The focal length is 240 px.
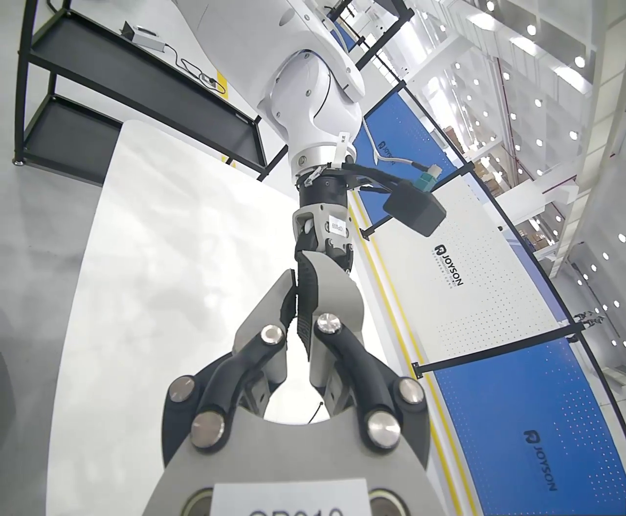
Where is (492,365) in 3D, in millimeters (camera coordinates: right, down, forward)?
(1302, 711, 1551)

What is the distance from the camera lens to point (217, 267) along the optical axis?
36.1cm

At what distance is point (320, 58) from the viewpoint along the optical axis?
0.23m

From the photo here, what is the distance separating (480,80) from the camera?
4.34m

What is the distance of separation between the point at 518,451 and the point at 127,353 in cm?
234.5

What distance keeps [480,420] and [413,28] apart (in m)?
6.28

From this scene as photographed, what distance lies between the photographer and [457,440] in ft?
5.62

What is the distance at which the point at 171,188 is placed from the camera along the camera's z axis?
1.221 feet

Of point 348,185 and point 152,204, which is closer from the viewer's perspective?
point 348,185

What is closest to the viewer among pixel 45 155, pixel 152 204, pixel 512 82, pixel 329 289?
pixel 329 289

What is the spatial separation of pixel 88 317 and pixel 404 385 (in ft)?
0.94

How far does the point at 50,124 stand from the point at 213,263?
94.1 cm

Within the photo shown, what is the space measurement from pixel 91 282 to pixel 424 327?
165.1 centimetres

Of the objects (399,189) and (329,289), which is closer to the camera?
(329,289)

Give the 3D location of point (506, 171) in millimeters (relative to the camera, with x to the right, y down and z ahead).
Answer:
(4351, -1886, 4695)

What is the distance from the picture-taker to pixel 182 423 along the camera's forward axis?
6.0 centimetres

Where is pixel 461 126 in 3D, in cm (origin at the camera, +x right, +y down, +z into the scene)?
(351.8, -293.0, 491.3)

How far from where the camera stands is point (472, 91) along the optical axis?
4.53 m

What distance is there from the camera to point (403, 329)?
1.61 m

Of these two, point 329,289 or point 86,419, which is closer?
point 329,289

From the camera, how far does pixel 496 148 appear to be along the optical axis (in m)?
4.74

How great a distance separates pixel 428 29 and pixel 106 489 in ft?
22.20

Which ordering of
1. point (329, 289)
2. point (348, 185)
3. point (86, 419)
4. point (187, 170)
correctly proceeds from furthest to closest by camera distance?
point (187, 170) > point (348, 185) > point (86, 419) > point (329, 289)
